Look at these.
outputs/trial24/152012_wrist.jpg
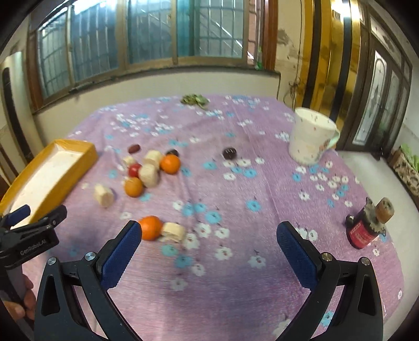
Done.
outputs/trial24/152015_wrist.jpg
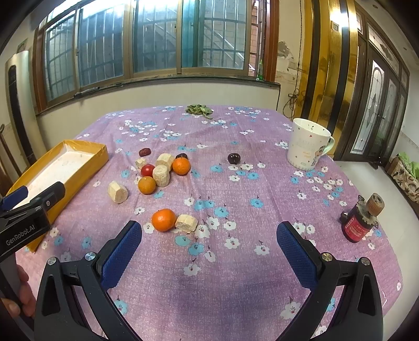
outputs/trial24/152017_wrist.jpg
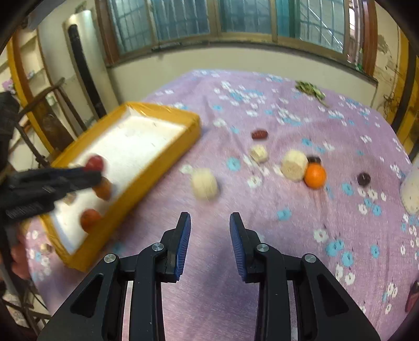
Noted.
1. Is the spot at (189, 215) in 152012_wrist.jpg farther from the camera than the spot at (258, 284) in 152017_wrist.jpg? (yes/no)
yes
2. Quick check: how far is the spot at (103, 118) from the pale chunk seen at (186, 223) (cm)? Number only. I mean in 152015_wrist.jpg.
71.2
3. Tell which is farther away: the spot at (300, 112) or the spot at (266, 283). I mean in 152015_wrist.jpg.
spot at (300, 112)
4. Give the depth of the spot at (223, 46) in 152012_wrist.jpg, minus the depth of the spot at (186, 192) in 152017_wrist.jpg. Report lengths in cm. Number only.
88.5
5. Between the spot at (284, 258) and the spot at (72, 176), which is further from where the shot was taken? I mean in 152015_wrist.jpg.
spot at (72, 176)
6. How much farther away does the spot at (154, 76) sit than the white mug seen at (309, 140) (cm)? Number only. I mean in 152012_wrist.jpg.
81.7
